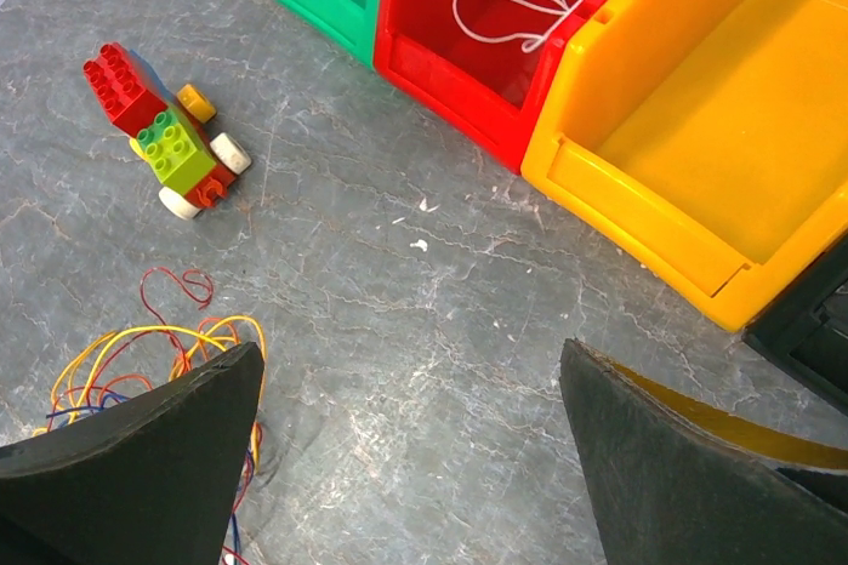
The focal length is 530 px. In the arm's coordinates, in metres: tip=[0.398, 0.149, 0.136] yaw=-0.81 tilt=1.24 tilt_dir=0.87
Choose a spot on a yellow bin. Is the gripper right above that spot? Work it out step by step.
Yellow bin: pixel (732, 130)
Going straight down, the gripper lands at: (490, 406)
Error right in the picture ≈ 0.129 m
Error up in the picture ≈ 0.127 m
Picture right, in the arm's axes = (cos(yaw), sin(yaw)) = (cos(-0.81), sin(-0.81)) = (0.689, -0.724)
Picture up, in the arm's axes = (-sin(yaw), cos(yaw)) = (0.724, 0.689)
Move = error right · picture right + error up · picture up = 0.129 · (0.689, -0.724) + 0.127 · (0.724, 0.689) = (0.181, -0.006) m
Goal = tip + move = (0.398, 0.149) + (0.181, -0.006) = (0.579, 0.143) m
Length of the move = √(0.181² + (-0.006)²) = 0.181 m
Lined up (within 0.02 m)? 0.181 ≥ 0.02, so no
